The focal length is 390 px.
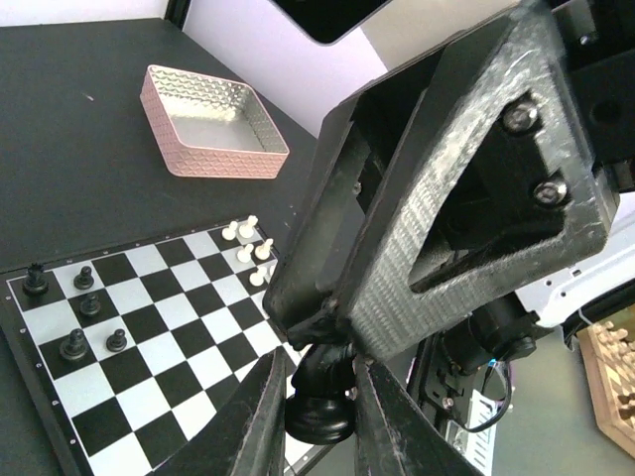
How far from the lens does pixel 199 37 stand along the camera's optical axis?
2.651ft

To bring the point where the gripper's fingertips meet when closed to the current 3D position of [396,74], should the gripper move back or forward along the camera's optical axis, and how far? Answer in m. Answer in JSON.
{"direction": "forward", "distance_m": 0.020}

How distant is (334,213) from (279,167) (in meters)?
0.50

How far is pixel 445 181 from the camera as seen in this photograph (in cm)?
8.0

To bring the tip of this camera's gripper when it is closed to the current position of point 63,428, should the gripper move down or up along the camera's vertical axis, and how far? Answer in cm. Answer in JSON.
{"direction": "down", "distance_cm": 10.1}

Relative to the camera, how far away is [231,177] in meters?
0.55

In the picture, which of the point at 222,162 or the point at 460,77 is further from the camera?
the point at 222,162

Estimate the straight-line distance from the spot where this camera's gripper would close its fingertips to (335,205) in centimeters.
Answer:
4.4

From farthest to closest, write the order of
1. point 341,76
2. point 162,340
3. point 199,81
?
1. point 341,76
2. point 199,81
3. point 162,340

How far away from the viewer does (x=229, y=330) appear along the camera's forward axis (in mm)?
388

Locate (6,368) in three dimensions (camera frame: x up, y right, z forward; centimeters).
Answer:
(-9.7, -23.7, 29.2)

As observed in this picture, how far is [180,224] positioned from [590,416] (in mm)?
709

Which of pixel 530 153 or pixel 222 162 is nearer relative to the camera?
pixel 530 153

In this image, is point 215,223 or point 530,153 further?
point 215,223

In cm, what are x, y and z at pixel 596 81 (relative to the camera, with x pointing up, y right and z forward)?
(3.8, 6.6, 9.2)

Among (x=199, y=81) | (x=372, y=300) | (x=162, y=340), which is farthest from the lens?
(x=199, y=81)

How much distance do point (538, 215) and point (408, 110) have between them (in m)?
0.05

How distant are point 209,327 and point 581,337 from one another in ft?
2.49

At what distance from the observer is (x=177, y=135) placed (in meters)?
0.48

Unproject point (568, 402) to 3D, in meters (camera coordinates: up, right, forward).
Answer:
(-0.264, 0.407, 0.629)

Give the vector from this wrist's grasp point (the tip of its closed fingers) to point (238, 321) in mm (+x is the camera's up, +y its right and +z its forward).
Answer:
(-50, -83, 303)

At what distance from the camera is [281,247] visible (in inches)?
20.44

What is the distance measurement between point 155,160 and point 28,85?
0.17 metres

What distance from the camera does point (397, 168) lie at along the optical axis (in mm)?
83

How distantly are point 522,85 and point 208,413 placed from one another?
334 mm

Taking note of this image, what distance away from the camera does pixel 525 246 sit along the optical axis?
0.09m

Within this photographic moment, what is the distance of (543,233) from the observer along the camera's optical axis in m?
0.10
